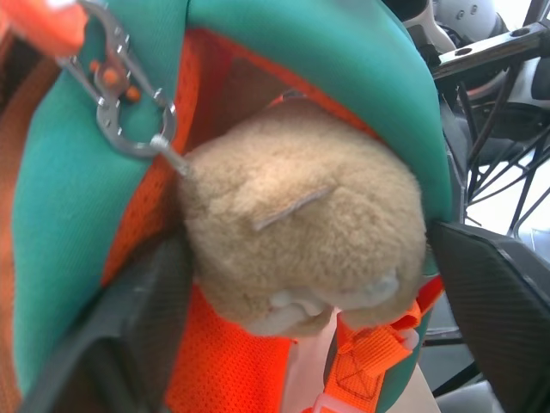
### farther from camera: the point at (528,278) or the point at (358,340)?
point at (358,340)

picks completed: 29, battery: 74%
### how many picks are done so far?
29 picks

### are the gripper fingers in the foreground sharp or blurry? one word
Blurry

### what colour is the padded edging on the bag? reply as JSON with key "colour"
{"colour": "teal"}

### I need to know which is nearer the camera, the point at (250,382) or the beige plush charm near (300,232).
beige plush charm near (300,232)

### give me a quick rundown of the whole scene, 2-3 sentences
A fuzzy plush item with a metal clasp beside it sits against a bag or similar fabric item with bright mesh and padded edging. Dark gripper fingers reach in from the lower left and right. Some dark mechanical-looking parts and thin wires or spokes show in the upper right background.

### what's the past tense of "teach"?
The past tense of "teach" is "taught".

